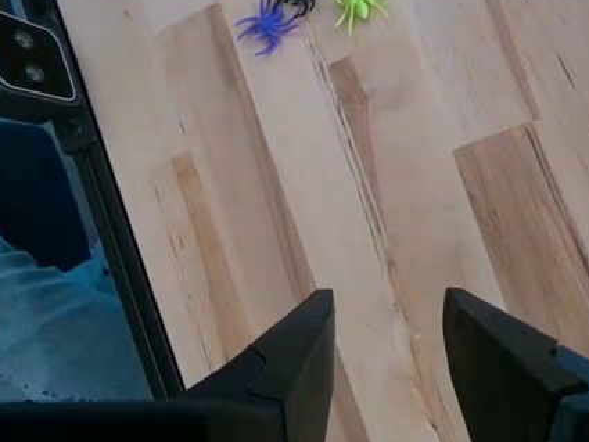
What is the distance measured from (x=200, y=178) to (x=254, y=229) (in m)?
0.043

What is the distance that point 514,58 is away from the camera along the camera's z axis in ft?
0.669

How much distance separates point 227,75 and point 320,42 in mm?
54

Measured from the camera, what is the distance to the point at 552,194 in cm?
20.0

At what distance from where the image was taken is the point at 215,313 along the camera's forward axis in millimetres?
259

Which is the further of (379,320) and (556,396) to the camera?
(379,320)

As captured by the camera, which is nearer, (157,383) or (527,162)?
(527,162)

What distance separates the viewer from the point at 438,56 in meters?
0.216

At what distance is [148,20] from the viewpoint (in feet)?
0.879

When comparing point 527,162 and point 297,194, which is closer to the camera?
point 527,162

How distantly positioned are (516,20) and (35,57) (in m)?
0.245

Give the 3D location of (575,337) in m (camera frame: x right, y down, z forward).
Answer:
(0.134, 0.056, 0.198)

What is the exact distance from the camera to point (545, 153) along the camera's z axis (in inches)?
7.90

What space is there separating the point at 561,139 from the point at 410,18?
0.094 metres

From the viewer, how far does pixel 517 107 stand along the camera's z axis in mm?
204

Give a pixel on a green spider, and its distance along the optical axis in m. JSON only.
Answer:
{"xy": [356, 2], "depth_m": 0.226}

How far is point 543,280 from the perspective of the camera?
0.664ft

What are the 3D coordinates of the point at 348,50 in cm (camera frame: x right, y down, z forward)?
(2.8, -8.7, 23.1)
